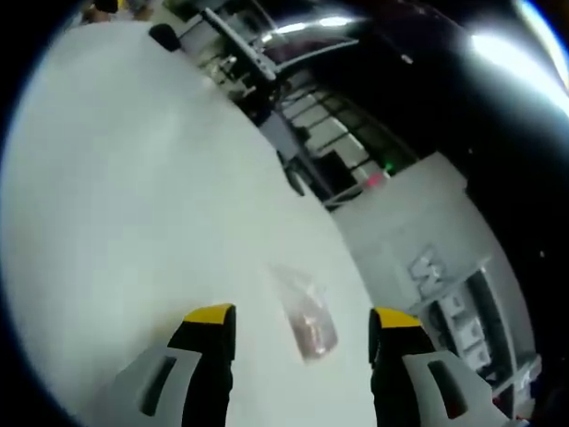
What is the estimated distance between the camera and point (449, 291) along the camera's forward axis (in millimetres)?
1328

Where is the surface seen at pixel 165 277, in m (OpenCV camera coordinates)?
(-0.077, 0.040, 0.105)

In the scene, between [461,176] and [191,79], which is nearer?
[191,79]

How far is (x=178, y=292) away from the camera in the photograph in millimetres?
107

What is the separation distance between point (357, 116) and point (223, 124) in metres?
4.66

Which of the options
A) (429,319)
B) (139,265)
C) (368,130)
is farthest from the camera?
(368,130)

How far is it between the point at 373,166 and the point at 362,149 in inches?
20.19

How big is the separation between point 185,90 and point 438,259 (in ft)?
9.19

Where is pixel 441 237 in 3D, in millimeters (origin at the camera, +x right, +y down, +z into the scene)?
(2048, 309, 1961)

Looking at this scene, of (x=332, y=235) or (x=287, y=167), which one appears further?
(x=332, y=235)

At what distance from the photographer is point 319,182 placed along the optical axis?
247.4 cm

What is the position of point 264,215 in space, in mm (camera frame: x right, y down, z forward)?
(-30, 3, 296)

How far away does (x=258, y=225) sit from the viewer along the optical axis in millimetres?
259

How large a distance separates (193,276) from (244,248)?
0.08 meters

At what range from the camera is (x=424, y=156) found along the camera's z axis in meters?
2.69

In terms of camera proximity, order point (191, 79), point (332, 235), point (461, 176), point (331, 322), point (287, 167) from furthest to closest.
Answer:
point (461, 176), point (332, 235), point (287, 167), point (191, 79), point (331, 322)

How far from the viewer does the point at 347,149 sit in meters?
3.94

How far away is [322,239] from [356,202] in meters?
2.40

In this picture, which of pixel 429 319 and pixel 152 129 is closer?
pixel 152 129

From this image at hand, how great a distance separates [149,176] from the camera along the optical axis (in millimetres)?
132

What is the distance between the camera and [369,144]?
3701mm

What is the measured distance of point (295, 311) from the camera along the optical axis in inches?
8.43

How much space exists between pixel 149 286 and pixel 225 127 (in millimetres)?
337
